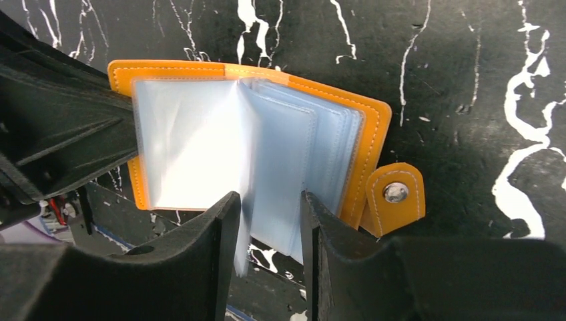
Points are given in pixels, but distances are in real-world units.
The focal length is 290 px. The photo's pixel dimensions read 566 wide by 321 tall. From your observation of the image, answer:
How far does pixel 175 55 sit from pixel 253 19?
6.6 centimetres

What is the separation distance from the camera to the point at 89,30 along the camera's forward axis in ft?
0.744

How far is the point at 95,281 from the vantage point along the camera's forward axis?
3.9cm

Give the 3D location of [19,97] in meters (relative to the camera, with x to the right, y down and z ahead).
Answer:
(-0.118, -0.029, 0.127)

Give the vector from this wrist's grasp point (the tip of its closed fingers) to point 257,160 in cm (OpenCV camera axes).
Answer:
(-0.6, -1.9, 0.3)

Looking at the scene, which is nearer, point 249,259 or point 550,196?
point 550,196

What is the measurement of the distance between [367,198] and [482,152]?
0.054 m

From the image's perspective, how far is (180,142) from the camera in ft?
0.533

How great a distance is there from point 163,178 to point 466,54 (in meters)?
0.165

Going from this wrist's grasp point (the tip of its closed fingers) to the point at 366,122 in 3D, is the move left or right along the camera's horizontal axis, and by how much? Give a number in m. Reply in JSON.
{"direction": "right", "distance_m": 0.043}

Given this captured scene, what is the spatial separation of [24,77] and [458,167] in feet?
0.629

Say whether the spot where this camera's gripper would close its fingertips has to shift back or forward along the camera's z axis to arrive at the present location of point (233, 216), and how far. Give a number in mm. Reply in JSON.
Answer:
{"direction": "back", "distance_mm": 25}

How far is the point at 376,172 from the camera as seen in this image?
0.422 ft

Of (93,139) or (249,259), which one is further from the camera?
(249,259)

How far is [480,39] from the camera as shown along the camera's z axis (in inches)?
4.46

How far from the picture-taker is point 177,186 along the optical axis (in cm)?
17.7

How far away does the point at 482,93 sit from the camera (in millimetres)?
119

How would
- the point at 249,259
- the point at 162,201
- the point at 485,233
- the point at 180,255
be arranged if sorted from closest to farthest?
1. the point at 180,255
2. the point at 485,233
3. the point at 162,201
4. the point at 249,259

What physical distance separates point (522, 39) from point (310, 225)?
0.346 ft

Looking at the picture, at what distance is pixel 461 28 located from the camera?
0.377 feet

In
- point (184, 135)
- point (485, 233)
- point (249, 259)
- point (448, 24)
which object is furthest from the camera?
point (249, 259)

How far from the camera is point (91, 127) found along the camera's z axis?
5.75 inches

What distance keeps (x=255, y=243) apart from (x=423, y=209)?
0.124m

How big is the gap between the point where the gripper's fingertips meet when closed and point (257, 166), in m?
0.017

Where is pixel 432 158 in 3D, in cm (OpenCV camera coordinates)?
(7.1, -0.2, 13.7)

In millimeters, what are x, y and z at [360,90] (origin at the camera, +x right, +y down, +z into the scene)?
(38, -36, 143)

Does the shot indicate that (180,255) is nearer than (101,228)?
Yes
